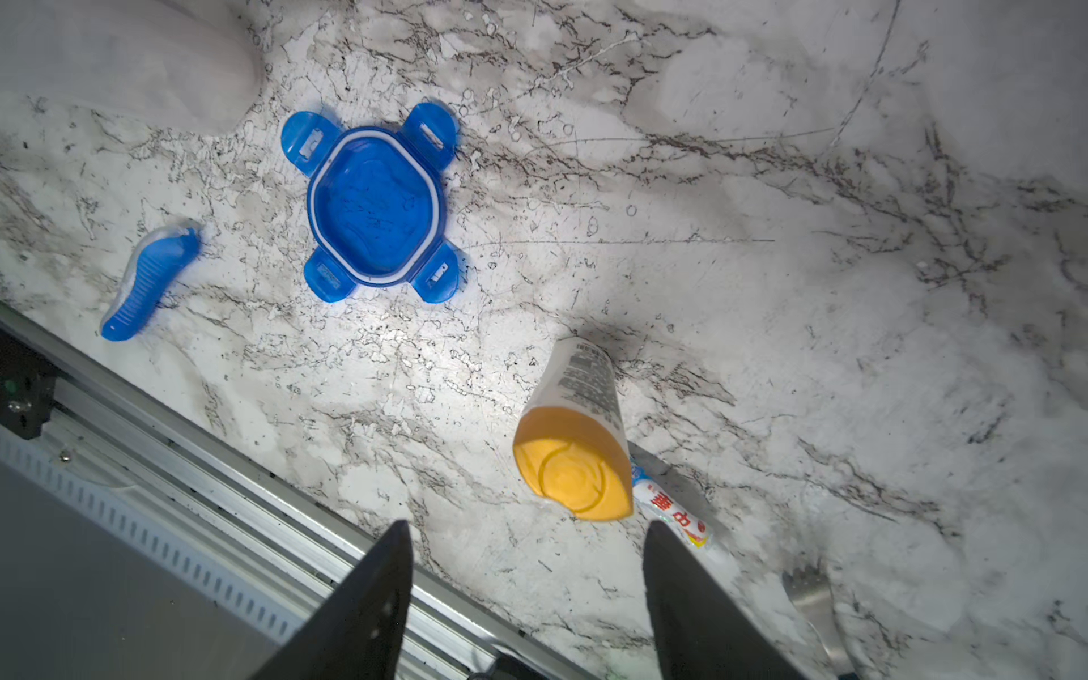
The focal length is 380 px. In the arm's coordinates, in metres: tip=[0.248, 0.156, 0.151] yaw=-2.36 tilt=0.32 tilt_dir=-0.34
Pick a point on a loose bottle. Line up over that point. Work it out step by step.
Loose bottle: pixel (574, 448)
Spot straight below the gripper: (544, 491)
Error right in the image ≈ 0.008 m
Error up in the image ≈ 0.013 m
Image right, in the arm's axes = (cos(yaw), sin(yaw)) = (cos(-2.36), sin(-2.36)) = (-0.710, -0.704)
Image up, in the arm's axes = (-sin(yaw), cos(yaw)) = (0.704, -0.710)
Move = error right × image right + error up × image up = 0.008 × (-0.710, -0.704) + 0.013 × (0.704, -0.710) = (0.003, -0.015) m
Target = tip + move = (0.248, 0.156) + (0.003, -0.015) = (0.251, 0.141) m
Distance to move = √(0.003² + (-0.015)²) = 0.015 m
Lined up to begin with (within 0.02 m)? 0.015 < 0.02, so yes
